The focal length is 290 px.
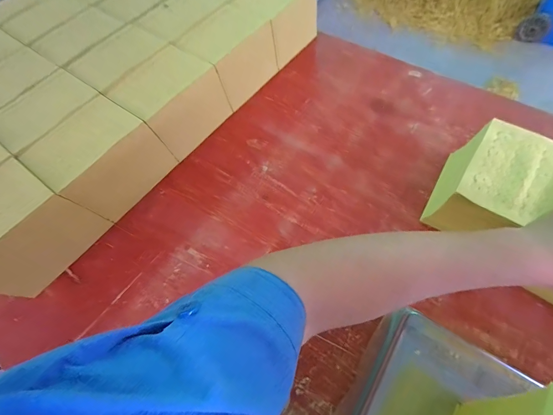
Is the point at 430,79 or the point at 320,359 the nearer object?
the point at 320,359

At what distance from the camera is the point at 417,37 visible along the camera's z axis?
6.560 feet

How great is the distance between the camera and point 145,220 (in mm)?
500

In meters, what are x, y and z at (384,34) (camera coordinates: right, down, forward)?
(0.752, -1.203, 2.023)

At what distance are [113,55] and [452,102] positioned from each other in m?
0.696

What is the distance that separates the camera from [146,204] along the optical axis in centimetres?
52.5

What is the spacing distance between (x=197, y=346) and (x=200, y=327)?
0.47 inches

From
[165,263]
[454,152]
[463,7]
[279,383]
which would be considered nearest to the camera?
[279,383]

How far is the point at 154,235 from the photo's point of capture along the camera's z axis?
1.599 feet

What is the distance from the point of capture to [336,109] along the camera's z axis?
61.1 cm

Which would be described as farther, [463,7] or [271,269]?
[463,7]

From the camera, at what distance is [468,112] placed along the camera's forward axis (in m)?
0.567

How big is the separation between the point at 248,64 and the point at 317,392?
578 millimetres

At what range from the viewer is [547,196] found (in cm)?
36.9

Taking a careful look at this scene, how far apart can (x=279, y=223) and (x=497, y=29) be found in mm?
2298

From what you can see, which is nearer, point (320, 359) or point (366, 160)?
point (320, 359)

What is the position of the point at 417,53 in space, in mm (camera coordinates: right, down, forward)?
(962, -1050, 1979)

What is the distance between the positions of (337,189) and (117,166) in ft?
1.187

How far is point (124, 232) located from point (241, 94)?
35.8cm

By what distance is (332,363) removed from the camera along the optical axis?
1.283 feet

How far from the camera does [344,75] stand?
0.650 metres

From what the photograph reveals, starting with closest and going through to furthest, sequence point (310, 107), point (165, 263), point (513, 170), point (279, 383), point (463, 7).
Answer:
point (279, 383) → point (513, 170) → point (165, 263) → point (310, 107) → point (463, 7)

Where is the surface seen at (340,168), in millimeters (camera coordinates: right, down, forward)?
(118, -71, 538)
